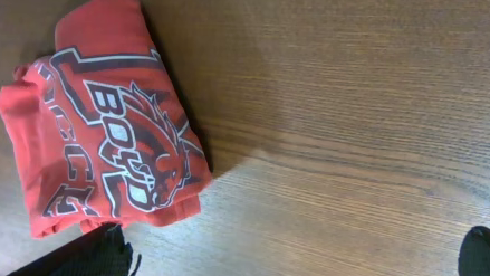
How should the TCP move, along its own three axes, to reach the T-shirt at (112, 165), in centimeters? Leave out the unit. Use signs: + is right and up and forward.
(-13.5, -7.7, 15.2)
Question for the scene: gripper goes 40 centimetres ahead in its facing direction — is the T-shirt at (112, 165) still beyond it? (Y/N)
N
